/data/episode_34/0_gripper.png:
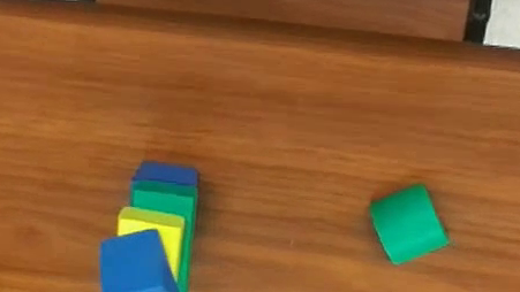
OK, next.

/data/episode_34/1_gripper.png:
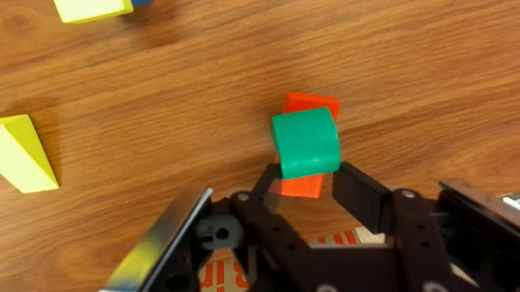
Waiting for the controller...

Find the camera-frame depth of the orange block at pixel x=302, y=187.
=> approximately 7.2 inches
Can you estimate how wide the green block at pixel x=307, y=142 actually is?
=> approximately 1.2 inches
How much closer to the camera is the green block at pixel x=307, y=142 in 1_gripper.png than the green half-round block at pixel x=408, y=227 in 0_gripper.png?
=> 10.6 inches
